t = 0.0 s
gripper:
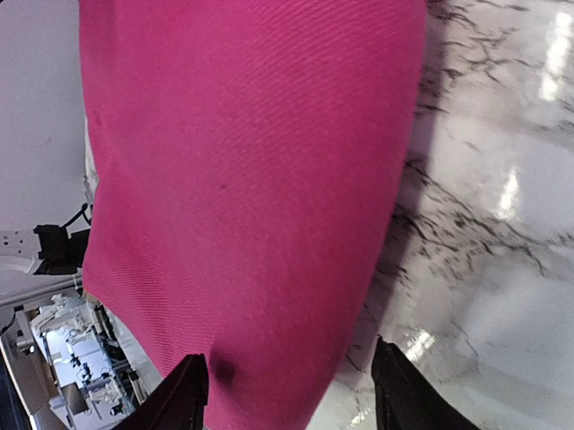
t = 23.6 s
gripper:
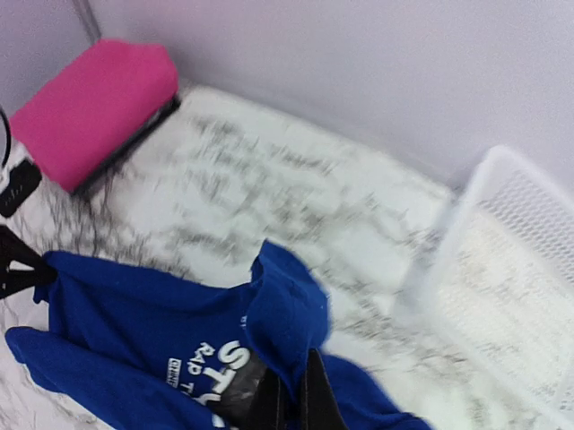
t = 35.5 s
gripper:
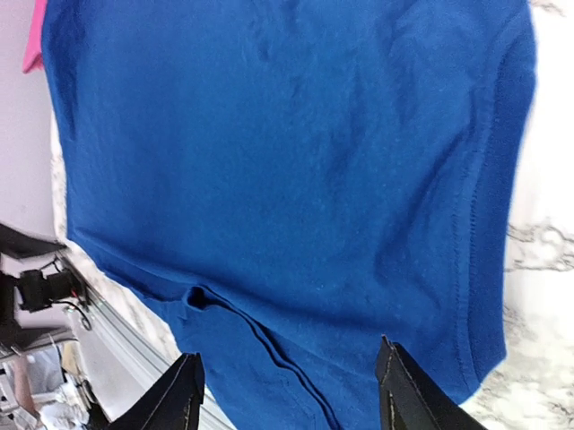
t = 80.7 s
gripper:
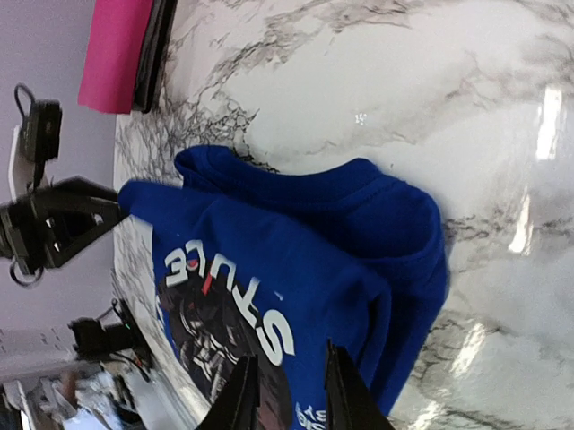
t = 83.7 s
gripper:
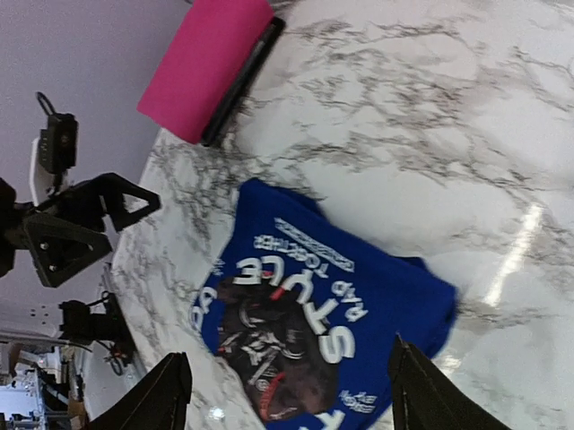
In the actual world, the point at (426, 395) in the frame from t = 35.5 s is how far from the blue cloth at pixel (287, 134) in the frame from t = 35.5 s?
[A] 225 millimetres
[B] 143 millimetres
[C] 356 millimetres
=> [B]
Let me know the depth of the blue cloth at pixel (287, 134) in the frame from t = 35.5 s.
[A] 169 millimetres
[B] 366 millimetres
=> [A]
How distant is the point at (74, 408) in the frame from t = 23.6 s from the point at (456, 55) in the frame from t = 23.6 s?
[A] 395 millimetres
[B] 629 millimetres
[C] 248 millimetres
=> [B]
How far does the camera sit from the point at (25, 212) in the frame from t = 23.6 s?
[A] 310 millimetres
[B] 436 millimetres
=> [B]
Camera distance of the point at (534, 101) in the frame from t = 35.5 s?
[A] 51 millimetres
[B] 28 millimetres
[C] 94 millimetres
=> [C]
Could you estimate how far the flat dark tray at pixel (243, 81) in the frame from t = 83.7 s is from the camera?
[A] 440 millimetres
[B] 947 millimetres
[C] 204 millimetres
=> [A]
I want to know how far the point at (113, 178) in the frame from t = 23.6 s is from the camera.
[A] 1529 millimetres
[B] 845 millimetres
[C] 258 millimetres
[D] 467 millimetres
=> [D]
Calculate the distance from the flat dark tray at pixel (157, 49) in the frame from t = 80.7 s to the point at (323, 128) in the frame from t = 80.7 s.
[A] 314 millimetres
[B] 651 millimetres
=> [A]
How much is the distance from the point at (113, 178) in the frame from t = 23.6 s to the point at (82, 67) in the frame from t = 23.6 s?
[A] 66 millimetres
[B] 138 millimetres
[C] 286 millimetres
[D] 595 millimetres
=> [C]
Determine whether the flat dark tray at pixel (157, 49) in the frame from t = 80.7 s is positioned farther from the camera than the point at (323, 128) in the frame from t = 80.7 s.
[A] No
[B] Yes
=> [B]
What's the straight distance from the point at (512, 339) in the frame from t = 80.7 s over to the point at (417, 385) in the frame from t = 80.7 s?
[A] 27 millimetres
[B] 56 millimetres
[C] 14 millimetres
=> [B]
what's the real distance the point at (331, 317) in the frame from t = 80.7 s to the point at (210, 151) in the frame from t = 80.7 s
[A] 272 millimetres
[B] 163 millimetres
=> [B]
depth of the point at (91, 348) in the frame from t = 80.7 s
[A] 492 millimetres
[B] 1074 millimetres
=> [A]
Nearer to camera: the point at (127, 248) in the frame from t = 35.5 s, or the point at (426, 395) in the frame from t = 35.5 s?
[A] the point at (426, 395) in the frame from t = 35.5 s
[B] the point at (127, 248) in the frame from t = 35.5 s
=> [A]
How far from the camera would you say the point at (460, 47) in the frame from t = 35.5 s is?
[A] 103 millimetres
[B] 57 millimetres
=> [A]
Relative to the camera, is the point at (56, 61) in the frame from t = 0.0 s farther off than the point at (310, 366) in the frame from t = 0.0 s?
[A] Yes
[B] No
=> [A]
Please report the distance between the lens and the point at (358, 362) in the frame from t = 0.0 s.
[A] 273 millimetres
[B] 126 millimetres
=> [B]
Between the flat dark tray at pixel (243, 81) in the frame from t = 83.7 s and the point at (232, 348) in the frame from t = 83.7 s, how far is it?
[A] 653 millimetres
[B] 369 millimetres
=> [B]
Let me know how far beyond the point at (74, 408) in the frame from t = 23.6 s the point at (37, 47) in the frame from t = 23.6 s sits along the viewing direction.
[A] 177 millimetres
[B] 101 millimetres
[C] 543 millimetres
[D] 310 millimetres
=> [A]
